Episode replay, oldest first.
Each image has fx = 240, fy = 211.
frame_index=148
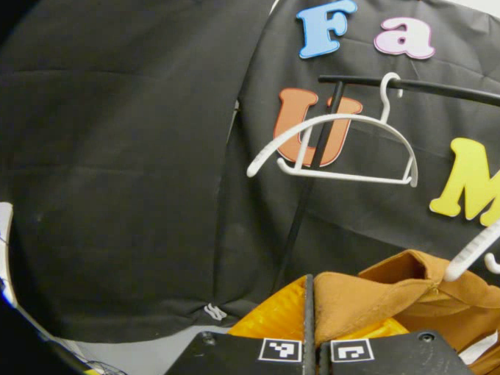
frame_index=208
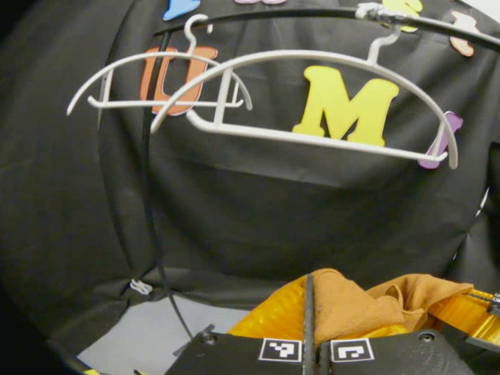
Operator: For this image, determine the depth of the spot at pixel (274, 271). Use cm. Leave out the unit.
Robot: 100.4
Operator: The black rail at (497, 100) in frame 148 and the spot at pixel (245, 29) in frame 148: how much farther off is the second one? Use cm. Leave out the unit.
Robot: 61.8
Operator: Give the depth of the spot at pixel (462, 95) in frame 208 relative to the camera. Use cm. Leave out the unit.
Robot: 54.0
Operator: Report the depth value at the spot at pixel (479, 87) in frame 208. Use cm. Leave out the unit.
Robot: 49.1
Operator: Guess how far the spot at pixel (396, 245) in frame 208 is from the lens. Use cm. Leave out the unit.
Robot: 81.4
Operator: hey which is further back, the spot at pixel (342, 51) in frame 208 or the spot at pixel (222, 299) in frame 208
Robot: spot at pixel (222, 299) in frame 208
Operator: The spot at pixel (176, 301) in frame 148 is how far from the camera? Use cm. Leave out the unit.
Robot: 97.6
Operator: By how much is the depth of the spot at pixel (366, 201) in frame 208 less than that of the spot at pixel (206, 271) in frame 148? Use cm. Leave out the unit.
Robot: 20.5
